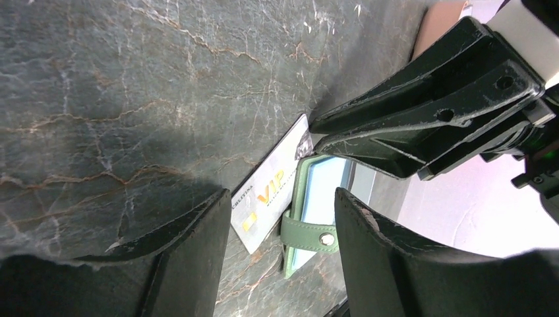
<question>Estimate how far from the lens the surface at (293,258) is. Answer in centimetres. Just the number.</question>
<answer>23.3</answer>
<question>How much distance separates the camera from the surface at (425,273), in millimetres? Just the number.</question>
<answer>52</answer>
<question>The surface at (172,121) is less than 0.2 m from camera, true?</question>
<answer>yes</answer>
